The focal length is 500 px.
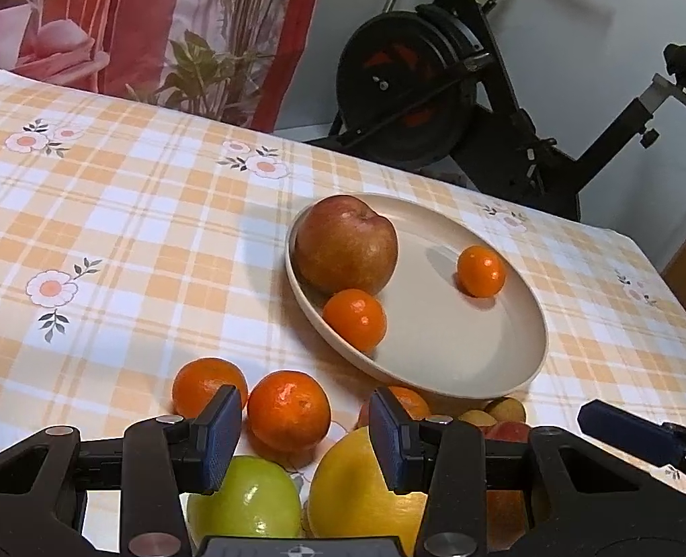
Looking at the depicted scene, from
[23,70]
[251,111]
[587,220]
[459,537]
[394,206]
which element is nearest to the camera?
[459,537]

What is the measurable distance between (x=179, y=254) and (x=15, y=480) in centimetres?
25.2

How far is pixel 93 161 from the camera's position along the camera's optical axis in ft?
1.18

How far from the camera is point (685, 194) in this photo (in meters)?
1.19

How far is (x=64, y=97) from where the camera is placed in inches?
16.62

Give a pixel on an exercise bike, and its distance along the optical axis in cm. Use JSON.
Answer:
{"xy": [481, 93], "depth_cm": 128.6}

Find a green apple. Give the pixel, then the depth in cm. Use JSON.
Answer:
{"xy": [246, 503], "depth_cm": 16.7}

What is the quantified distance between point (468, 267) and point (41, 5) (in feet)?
1.90

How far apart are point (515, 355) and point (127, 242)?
27.4 centimetres

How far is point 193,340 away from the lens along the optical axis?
268 mm

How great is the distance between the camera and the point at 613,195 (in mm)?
1351

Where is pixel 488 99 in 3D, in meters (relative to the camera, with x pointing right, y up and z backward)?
(0.404, 0.484, -1.273)

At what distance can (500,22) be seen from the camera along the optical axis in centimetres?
139.9

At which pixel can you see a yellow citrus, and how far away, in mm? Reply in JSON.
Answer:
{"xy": [360, 490], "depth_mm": 179}

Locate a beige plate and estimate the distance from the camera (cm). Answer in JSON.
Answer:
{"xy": [474, 355], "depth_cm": 33.3}

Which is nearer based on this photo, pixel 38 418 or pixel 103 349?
pixel 38 418

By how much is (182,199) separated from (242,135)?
143 mm

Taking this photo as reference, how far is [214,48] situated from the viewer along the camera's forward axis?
805 millimetres

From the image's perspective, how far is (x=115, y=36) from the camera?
619mm

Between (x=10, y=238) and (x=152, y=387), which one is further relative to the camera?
(x=10, y=238)

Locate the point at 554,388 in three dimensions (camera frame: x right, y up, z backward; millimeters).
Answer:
(157, -80, -341)

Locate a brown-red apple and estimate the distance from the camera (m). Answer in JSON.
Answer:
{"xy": [347, 244], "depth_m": 0.295}
